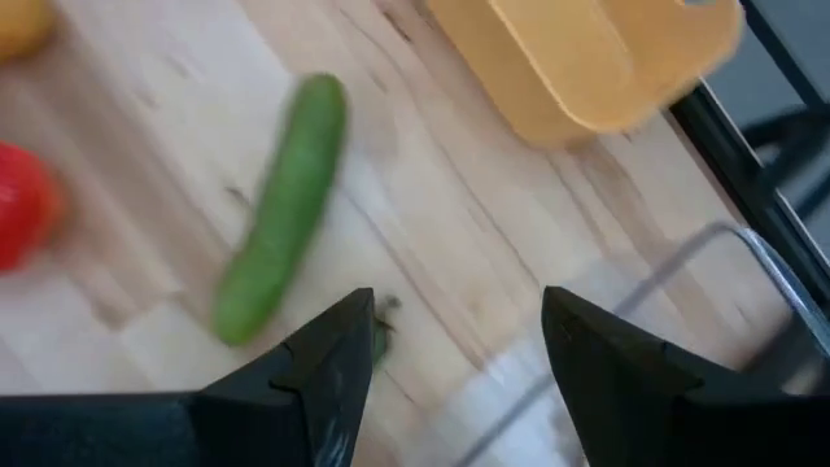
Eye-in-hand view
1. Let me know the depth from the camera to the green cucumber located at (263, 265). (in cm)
About 22.1 centimeters from the camera.
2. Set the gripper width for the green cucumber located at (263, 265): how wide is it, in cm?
Approximately 3.3 centimeters.
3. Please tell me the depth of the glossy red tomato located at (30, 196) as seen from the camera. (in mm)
The depth is 197 millimeters.
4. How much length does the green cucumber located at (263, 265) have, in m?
Around 0.161 meters long.
